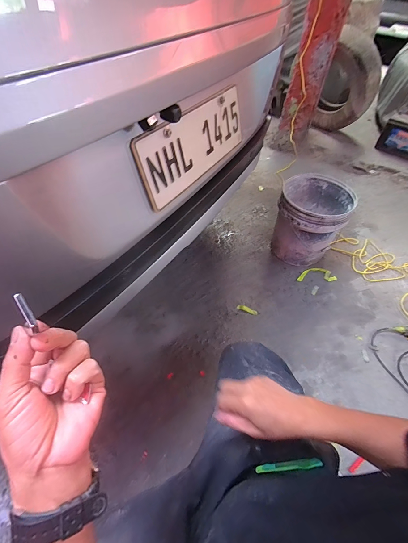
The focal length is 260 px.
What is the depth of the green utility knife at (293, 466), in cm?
49.2
